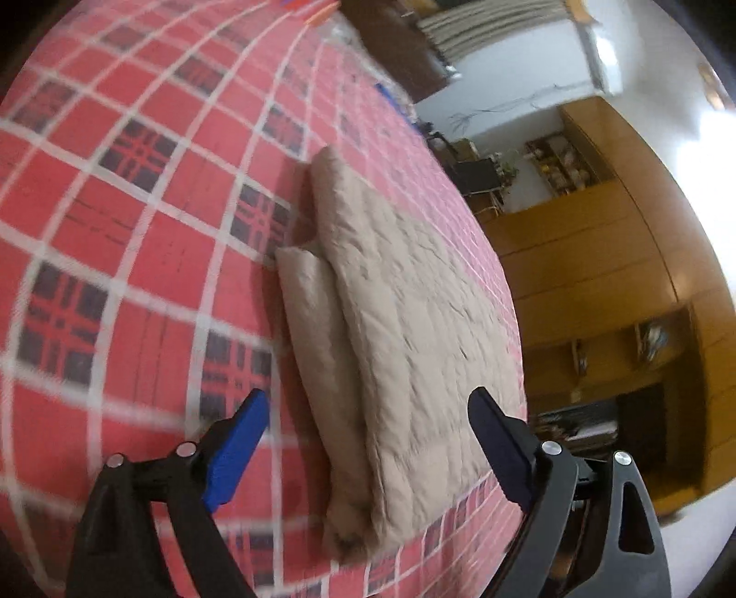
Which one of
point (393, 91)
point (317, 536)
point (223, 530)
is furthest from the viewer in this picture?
point (393, 91)

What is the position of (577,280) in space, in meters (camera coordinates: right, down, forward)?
(1.495, -0.231, 1.621)

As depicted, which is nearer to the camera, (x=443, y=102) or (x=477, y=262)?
(x=477, y=262)

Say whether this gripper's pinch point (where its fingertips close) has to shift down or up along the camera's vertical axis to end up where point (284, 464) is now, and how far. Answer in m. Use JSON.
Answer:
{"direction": "down", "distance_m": 0.042}

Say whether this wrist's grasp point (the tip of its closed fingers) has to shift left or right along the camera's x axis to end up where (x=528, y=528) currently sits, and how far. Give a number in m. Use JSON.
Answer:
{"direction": "right", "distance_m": 0.038}

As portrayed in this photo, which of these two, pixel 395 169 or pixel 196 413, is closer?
pixel 196 413

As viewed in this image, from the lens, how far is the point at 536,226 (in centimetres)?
196.3

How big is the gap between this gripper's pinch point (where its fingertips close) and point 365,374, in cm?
1.1

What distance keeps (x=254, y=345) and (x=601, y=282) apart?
7.168ft

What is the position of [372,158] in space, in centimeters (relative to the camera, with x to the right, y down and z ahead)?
(0.4, -18.4, 30.3)

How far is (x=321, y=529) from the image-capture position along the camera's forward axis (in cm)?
12.6

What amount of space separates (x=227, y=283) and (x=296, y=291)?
0.119 feet

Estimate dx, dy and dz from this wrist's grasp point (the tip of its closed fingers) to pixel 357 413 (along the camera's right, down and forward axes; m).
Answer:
(-0.006, 0.018, 0.010)

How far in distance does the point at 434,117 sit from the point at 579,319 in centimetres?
245.2

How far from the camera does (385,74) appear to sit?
192.1 cm

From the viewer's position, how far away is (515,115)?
2.29m

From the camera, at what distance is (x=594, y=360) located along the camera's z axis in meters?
1.53

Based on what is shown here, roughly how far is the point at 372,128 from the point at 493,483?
53.4 centimetres

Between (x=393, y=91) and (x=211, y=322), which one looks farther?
(x=393, y=91)

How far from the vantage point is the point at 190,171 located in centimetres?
11.7

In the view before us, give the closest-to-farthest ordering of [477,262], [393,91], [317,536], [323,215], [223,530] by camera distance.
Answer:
1. [223,530]
2. [317,536]
3. [323,215]
4. [477,262]
5. [393,91]

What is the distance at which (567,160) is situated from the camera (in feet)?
7.22

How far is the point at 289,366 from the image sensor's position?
147mm

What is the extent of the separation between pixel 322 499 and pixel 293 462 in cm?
3.2

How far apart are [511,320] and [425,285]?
662mm

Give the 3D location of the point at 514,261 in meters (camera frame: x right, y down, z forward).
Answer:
(1.139, -0.408, 1.995)

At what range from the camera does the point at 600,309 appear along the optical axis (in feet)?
4.76
